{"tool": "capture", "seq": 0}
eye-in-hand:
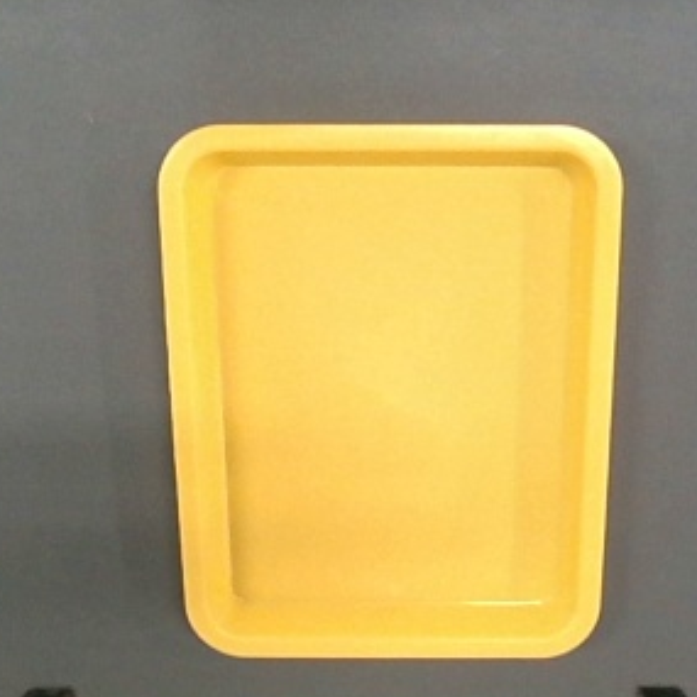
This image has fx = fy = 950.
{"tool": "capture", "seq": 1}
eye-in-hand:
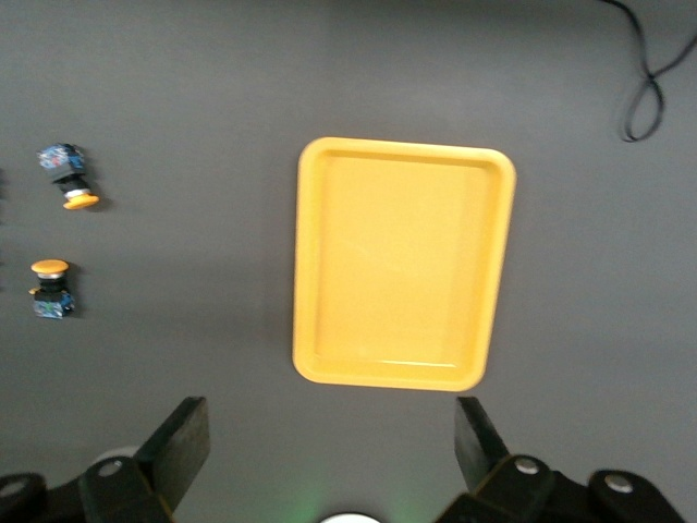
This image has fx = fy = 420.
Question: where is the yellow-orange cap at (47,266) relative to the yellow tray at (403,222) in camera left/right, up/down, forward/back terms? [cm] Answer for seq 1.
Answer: Left: 47.9 cm, down: 5.8 cm and forward: 0.2 cm.

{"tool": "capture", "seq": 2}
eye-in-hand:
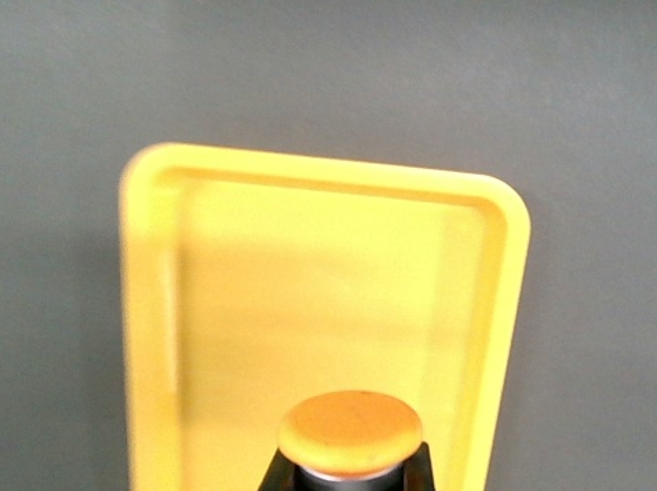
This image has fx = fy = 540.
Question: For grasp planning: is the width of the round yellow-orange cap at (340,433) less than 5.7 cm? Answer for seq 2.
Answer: Yes.

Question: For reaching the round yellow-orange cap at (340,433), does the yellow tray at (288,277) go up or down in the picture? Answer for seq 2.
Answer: Down.

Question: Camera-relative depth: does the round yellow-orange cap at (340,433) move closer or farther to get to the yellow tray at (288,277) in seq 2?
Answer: Farther.

